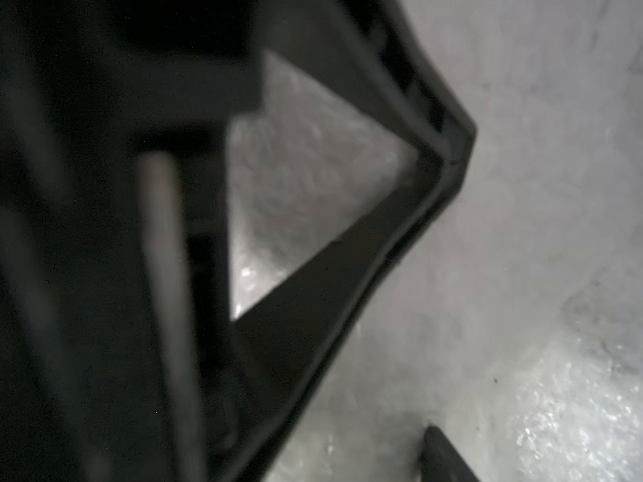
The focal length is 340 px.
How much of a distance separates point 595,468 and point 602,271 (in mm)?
61

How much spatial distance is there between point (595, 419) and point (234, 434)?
0.12 m

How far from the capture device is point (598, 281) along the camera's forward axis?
11.1 cm

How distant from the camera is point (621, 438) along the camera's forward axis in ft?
0.36

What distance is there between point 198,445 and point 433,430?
0.213ft

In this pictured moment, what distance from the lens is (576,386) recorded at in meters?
0.11

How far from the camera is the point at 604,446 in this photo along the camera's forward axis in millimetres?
110

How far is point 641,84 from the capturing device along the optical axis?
10.1 centimetres

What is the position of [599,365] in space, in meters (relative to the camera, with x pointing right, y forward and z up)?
(0.092, 0.111, -0.039)

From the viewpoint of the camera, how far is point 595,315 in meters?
0.11

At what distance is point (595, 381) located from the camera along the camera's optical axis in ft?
0.36

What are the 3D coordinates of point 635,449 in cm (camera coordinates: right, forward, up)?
(10.2, 10.8, -6.4)

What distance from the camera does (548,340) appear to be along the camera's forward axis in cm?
11.5

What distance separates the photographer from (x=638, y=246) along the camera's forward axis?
107 millimetres

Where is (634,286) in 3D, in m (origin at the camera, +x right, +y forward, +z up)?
(0.101, 0.108, -0.014)
